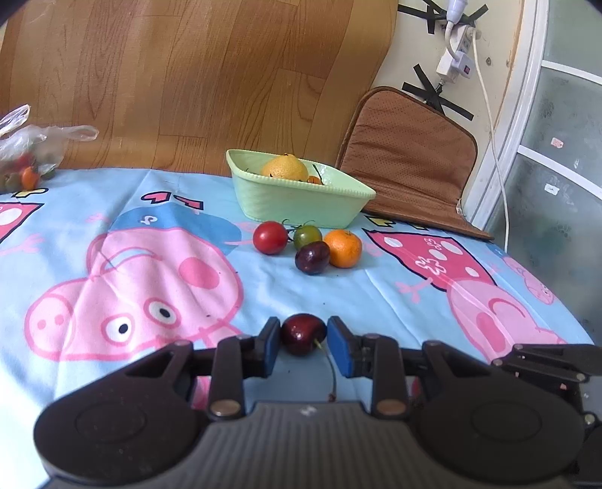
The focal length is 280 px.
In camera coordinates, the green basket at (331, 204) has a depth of 30cm.
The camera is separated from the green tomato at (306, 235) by 25cm.
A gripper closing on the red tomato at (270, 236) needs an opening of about 3cm.
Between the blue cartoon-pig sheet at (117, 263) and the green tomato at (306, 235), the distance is 16cm.
